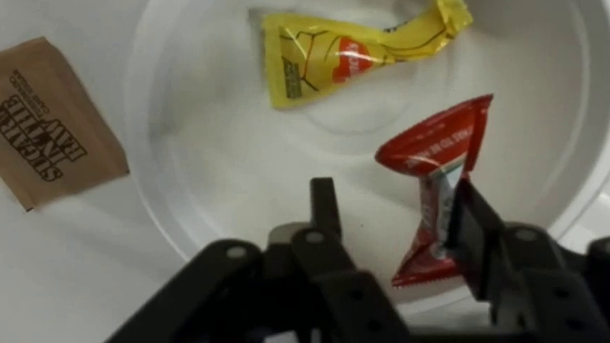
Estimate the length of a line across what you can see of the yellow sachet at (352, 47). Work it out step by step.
Physical size ≈ 7.0 cm
Edge pixels: (263, 63), (467, 27)
Size in pixels = √((467 − 263)² + (63 − 27)²) = 207 px
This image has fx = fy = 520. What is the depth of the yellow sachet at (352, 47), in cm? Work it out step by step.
Distance from the camera = focal length × physical size ÷ size in pixels = 520 × 7.0 ÷ 207 = 17.6 cm
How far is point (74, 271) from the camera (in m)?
0.244
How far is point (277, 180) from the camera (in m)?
0.213
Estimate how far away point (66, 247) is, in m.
0.237
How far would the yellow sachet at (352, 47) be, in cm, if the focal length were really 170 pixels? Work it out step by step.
Distance from the camera = focal length × physical size ÷ size in pixels = 170 × 7.0 ÷ 207 = 5.7 cm
